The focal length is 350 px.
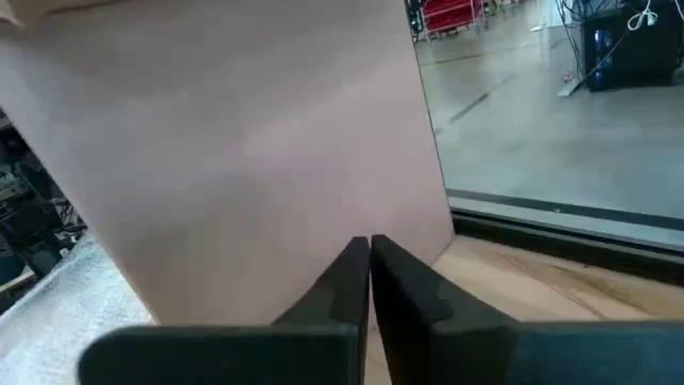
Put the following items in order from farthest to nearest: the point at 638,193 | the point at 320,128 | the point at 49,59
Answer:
the point at 638,193, the point at 320,128, the point at 49,59

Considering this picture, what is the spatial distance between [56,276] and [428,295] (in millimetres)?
760

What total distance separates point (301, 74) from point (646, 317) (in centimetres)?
27.5

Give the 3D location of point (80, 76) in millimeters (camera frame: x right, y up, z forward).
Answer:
(-112, 50, 147)

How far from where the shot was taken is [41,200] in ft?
1.89

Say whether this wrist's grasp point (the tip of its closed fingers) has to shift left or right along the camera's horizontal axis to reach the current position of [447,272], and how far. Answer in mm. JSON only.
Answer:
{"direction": "right", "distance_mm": 87}

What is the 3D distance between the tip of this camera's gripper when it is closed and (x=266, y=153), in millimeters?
116

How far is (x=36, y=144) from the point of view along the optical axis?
140 mm

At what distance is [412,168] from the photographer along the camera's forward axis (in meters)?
0.29

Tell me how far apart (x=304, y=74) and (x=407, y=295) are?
17.4 centimetres

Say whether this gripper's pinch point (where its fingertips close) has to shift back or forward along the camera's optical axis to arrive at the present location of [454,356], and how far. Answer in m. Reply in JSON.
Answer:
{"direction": "back", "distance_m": 0.059}

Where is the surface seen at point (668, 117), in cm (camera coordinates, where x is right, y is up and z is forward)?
(170.3, 40.0, 179.3)

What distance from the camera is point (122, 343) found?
3.3 cm

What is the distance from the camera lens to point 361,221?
0.26 metres

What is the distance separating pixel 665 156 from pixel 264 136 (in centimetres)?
197.9

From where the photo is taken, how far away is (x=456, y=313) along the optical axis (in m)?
0.06

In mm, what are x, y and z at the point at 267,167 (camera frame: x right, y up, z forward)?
(-44, 16, 204)

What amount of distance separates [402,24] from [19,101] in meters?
0.23

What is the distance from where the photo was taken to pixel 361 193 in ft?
0.84

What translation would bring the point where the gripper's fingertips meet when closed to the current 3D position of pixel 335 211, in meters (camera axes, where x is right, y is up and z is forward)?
(-0.015, 0.006, 0.134)

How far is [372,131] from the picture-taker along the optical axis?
10.00 inches

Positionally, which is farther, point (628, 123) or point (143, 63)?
point (628, 123)

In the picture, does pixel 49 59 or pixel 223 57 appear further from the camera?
pixel 223 57

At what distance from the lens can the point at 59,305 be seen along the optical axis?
19.92 inches

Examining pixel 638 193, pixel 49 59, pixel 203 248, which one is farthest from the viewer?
pixel 638 193
